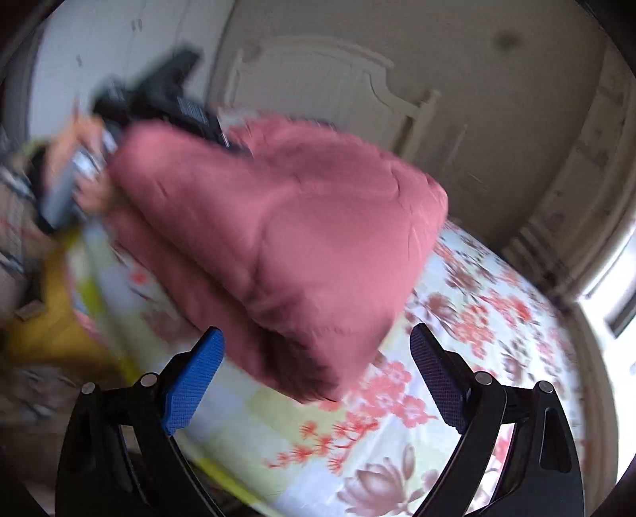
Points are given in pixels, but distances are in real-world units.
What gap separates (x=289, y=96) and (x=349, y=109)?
444 millimetres

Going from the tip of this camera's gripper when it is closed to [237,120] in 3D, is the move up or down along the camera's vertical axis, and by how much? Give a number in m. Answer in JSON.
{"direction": "up", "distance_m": 0.414}

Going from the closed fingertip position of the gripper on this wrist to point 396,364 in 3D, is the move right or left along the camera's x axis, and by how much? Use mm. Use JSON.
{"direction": "right", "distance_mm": 61}

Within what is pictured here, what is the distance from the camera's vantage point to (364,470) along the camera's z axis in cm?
10.9

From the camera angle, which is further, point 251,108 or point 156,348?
point 251,108

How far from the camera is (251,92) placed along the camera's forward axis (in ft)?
4.699

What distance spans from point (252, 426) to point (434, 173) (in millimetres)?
1262

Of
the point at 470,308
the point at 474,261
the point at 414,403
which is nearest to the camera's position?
the point at 414,403

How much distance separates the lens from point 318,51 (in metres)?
1.056

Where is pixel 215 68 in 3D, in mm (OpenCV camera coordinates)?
(-935, -1739, 1530)

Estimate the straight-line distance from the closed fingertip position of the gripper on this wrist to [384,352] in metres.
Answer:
0.084

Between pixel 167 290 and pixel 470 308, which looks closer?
pixel 167 290

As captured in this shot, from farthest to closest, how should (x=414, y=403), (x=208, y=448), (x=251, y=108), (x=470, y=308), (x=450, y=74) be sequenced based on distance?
(x=251, y=108), (x=450, y=74), (x=470, y=308), (x=414, y=403), (x=208, y=448)

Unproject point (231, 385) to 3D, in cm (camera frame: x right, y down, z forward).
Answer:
(-5.6, 7.8, 13.4)

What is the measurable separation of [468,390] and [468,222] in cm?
124.5

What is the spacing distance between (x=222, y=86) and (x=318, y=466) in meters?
2.341

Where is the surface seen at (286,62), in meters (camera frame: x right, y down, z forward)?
(-0.219, -1.304, 1.194)

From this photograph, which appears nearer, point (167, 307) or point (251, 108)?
point (167, 307)

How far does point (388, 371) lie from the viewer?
0.172m

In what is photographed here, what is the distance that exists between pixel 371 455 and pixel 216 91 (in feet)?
7.925

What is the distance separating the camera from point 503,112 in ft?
2.440

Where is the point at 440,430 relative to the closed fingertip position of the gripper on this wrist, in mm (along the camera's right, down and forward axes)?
(91, 92, 9)

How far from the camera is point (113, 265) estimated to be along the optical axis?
164mm

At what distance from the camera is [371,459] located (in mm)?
115

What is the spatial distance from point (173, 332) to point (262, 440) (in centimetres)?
9.4

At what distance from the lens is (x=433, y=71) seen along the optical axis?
2.754 ft

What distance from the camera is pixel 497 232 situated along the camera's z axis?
39.02 inches
